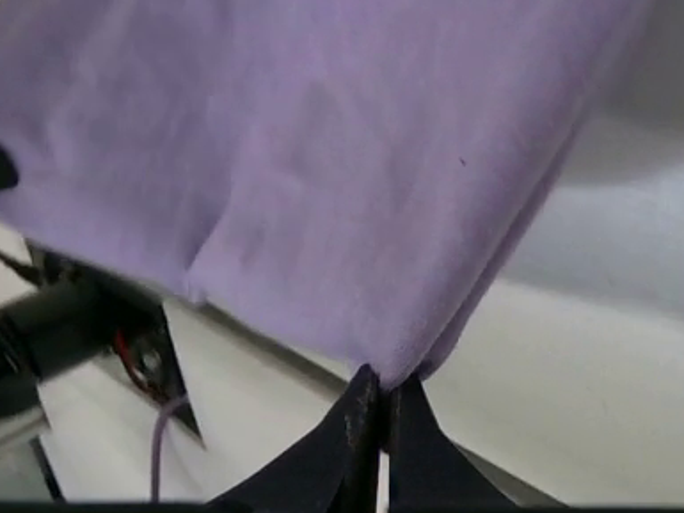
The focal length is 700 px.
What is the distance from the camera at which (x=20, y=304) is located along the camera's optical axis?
1.587 ft

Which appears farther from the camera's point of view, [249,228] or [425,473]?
[249,228]

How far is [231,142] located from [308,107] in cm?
3.6

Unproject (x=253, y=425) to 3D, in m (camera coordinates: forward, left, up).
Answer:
(0.427, 0.053, -0.103)

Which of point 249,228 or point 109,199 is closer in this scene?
point 249,228

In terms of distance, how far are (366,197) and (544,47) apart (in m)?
0.066

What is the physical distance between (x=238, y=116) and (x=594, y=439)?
172mm

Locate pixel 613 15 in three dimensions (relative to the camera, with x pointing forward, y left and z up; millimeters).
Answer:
(149, -59, 53)

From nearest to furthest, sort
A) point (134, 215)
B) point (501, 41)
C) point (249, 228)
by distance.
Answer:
1. point (501, 41)
2. point (249, 228)
3. point (134, 215)

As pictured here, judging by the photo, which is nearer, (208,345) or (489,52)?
(489,52)

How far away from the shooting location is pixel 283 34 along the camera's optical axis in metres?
0.247

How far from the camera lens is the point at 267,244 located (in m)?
0.228

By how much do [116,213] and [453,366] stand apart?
14.3 cm

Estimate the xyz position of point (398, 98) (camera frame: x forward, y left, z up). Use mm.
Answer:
(204, -17, 46)

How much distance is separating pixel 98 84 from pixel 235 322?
16.3 centimetres

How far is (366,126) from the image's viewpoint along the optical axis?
21.1 cm

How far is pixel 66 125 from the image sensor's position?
279 mm

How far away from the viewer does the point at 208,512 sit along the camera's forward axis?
37mm

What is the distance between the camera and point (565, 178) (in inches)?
8.20

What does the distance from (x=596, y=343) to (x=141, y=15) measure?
200 mm

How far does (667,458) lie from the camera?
0.220 meters

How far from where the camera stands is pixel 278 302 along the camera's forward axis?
22.2 centimetres

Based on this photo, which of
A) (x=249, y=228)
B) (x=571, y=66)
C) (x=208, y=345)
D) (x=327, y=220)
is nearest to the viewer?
(x=571, y=66)
